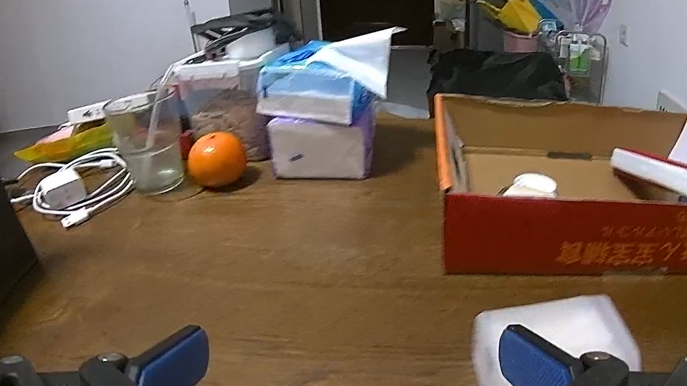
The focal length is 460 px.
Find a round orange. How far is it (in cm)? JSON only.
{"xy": [216, 160], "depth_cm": 45.0}
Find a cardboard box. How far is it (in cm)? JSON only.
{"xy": [606, 221], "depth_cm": 28.6}
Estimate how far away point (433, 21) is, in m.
4.246
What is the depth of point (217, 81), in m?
0.475
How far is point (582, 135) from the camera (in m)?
0.477
